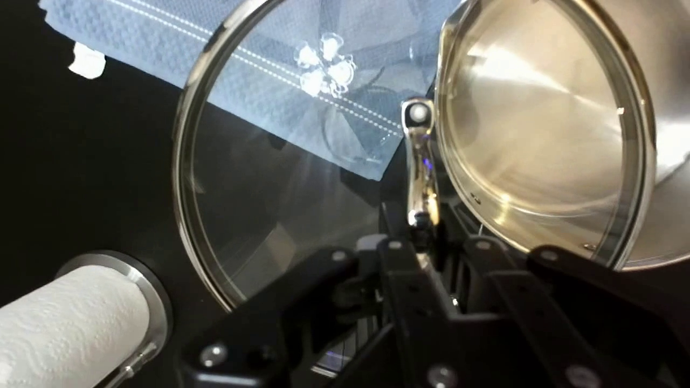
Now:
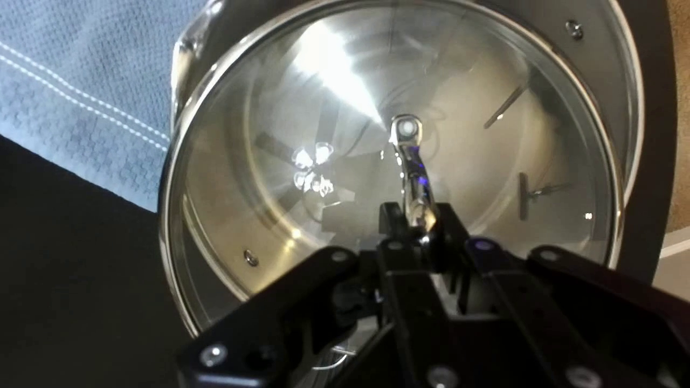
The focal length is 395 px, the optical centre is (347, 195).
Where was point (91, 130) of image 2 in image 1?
[327, 116]
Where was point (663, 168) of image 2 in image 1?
out of view
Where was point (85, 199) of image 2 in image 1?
[319, 173]
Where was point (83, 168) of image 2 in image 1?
[319, 147]
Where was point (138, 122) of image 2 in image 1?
[362, 106]
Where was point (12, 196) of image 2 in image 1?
[265, 175]
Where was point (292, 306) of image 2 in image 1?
on the gripper
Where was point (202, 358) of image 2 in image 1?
on the gripper
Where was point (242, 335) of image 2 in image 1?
on the gripper
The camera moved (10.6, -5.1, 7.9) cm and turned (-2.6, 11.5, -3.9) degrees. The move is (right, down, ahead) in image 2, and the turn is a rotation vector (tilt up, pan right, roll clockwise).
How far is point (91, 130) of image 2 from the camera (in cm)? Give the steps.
Match in image 1: (327, 116)
Lens distortion: small
Corrected for the turn = (327, 116) rotated by (2.6, -11.5, 3.9) degrees = (251, 90)
Disparity in x = 251 - 91 = 160 px
Pixels from centre = 251 - 347 = -96 px
Depth = (focal length * move right - pixels from centre * move ahead) / disparity = (395 * 10.6 - (-96) * 7.9) / 160 = (4187 - (-758.4)) / 160 = 4945.4 / 160 = 30.9 cm
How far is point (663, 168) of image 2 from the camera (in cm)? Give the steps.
Match in image 1: out of view, so can't triangulate
Depth by eye: about 32.2 cm
